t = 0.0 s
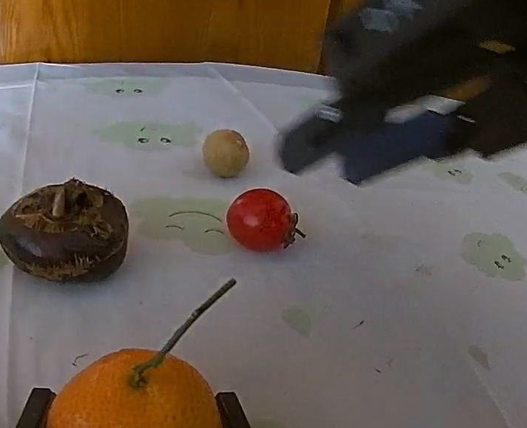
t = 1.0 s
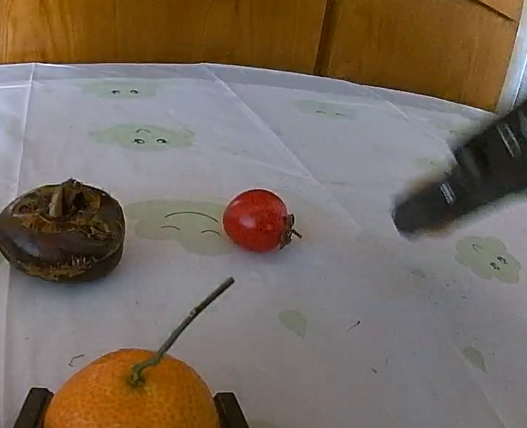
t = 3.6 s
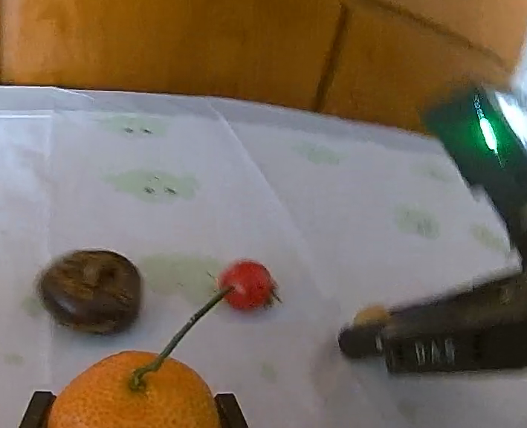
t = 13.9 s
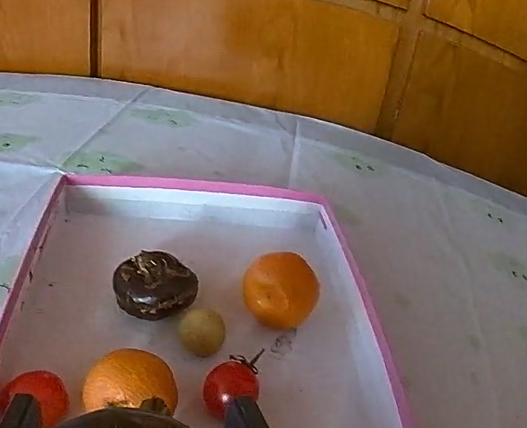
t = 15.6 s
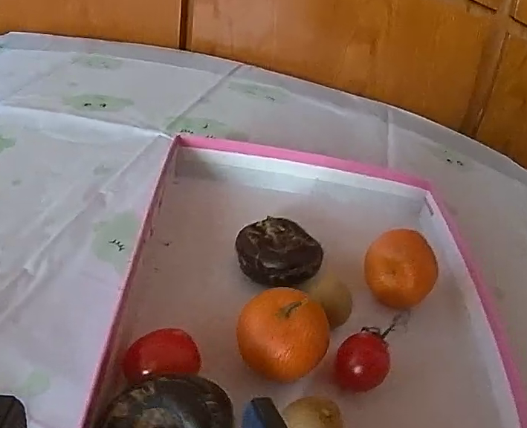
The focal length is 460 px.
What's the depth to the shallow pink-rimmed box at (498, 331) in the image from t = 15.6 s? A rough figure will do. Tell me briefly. Somewhere near 22 cm.
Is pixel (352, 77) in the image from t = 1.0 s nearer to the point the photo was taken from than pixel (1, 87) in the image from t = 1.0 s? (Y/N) N
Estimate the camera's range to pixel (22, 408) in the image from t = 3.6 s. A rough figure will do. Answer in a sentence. I'd estimate 15 cm.
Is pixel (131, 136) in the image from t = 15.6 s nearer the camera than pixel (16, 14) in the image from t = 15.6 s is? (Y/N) Y
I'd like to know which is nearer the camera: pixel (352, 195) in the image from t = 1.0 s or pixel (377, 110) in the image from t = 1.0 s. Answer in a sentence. That would be pixel (352, 195) in the image from t = 1.0 s.
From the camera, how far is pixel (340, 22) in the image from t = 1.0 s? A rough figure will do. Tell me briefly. Roughly 52 cm.
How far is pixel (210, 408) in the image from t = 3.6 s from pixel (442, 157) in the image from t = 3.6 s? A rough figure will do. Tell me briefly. Around 62 cm.
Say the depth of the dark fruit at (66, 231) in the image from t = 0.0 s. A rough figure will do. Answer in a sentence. It's roughly 14 cm from the lens.
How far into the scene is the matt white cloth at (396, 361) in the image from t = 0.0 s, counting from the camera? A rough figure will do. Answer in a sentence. The camera is 16 cm from the matt white cloth at (396, 361) in the image from t = 0.0 s.
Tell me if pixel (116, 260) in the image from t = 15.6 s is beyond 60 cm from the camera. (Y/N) N
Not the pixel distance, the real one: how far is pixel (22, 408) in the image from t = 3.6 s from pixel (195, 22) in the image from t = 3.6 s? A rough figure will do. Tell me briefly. About 43 cm apart.
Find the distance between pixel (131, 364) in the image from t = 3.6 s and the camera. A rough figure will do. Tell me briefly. Approximately 9 cm.
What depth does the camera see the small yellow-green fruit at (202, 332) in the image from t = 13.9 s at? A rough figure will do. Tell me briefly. About 22 cm.
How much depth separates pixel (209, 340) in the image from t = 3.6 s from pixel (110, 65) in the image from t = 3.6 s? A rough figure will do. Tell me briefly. by 24 cm
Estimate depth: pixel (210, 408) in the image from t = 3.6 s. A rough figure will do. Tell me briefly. 9 cm or so.
